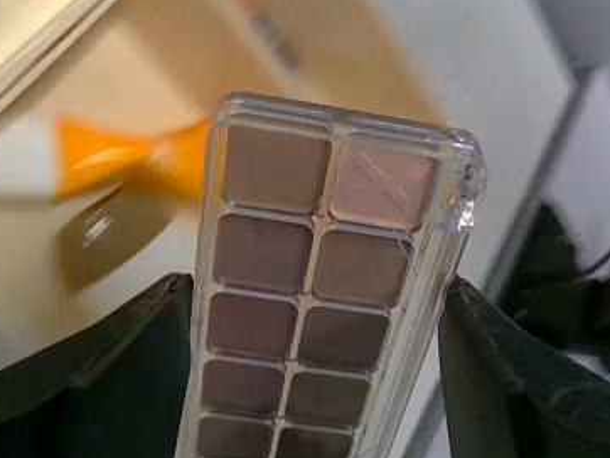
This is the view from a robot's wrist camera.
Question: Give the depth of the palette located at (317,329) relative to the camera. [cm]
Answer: roughly 14.7 cm

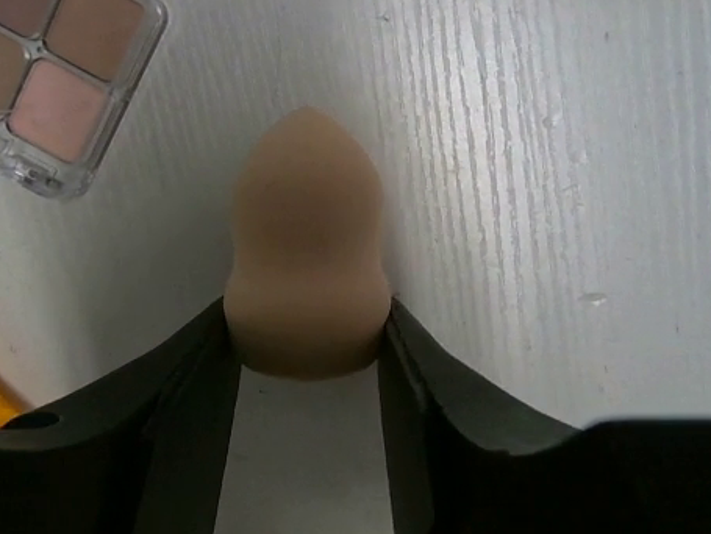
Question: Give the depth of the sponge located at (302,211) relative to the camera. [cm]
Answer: roughly 11.9 cm

